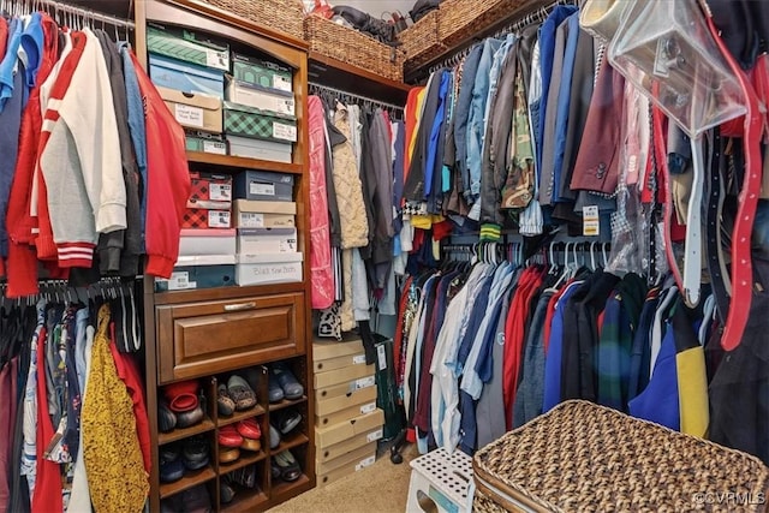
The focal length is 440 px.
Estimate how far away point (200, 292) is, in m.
1.52
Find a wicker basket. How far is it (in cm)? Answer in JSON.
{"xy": [353, 48], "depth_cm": 196.1}
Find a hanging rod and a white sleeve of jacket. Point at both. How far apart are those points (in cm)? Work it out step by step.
Hanging rod: pixel (353, 96), depth ≈ 217.0 cm
White sleeve of jacket: pixel (95, 137), depth ≈ 124.0 cm
Offset across the image ≈ 81.1 cm
Depth offset = 217.0 − 124.0 = 93.0 cm
Distance = √(offset across the image² + depth offset²) = √(81.1² + 93.0²) = 123.4 cm
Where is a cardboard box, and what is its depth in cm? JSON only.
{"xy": [188, 46], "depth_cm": 150.5}
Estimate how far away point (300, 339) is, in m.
1.74
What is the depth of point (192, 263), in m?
1.50
